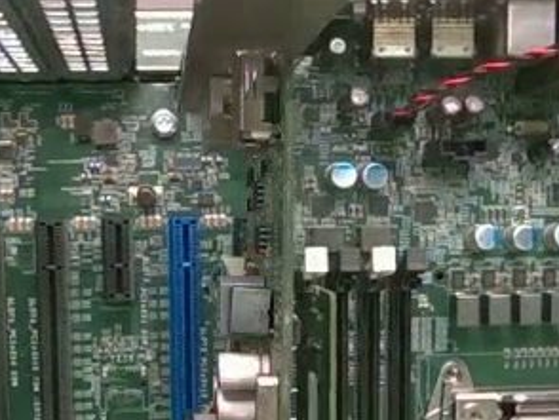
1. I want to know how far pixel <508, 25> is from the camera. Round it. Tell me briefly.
9 inches.
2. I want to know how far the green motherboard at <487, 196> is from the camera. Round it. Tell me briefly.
10 inches.
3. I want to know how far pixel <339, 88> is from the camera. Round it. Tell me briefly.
10 inches.
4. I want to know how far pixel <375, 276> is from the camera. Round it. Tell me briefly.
9 inches.
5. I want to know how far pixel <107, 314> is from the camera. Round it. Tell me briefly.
9 inches.
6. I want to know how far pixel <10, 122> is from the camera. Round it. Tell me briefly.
9 inches.
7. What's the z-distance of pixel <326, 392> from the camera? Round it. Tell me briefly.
Roughly 9 inches from the viewpoint.
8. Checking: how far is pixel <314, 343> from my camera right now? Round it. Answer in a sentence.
Its depth is about 9 inches.
